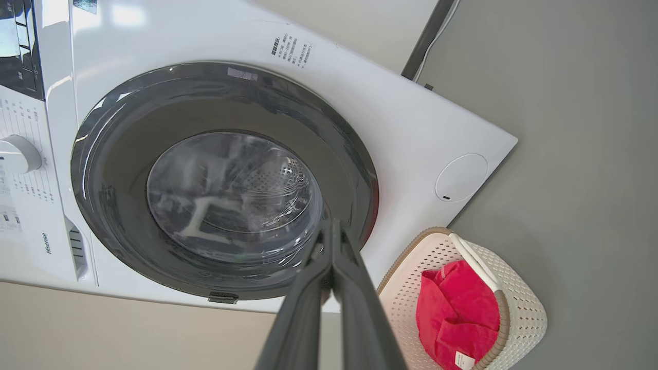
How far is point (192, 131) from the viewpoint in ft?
1.16

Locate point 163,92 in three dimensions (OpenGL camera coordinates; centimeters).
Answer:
(-20.3, 14.0, -30.7)

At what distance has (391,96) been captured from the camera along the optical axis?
0.40 metres

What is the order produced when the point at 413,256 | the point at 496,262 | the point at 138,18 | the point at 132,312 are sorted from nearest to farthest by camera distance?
the point at 138,18 < the point at 496,262 < the point at 413,256 < the point at 132,312

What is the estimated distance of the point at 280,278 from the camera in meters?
0.57

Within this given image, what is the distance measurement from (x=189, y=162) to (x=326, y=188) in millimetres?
231

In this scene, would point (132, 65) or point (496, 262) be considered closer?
point (132, 65)

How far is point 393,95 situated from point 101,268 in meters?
0.67

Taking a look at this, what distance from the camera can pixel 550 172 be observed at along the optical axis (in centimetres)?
43.6

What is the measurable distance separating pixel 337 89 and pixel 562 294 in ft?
1.54

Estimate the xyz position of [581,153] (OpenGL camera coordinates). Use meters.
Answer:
(0.417, 0.085, -0.395)

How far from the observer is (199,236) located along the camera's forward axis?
516mm

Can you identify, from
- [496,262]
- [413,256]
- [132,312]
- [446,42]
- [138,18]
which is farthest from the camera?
[132,312]

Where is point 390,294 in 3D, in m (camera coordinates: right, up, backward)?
(0.145, -0.205, -0.577)

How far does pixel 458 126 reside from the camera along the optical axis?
45.3 cm

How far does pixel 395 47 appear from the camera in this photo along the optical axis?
90.0 cm

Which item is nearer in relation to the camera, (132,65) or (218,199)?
(132,65)

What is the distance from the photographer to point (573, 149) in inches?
16.06

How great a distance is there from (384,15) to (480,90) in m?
0.46

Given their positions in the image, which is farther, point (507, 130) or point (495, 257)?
point (507, 130)

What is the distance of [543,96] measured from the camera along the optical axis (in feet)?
1.56

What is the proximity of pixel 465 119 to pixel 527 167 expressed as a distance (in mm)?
161

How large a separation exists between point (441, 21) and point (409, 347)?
1.05 m
